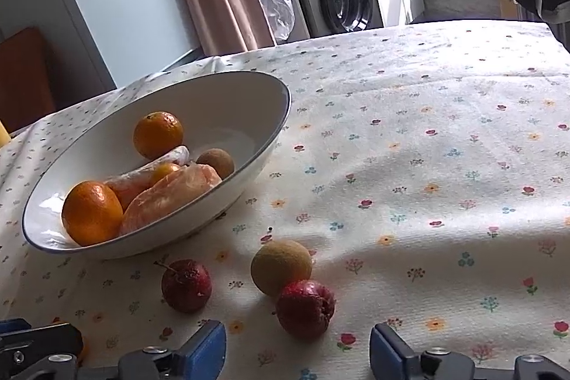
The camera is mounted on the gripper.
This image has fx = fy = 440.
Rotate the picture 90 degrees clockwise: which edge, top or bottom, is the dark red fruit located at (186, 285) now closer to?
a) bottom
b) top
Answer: b
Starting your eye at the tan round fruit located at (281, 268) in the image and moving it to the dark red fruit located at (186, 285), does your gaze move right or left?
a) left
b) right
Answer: a
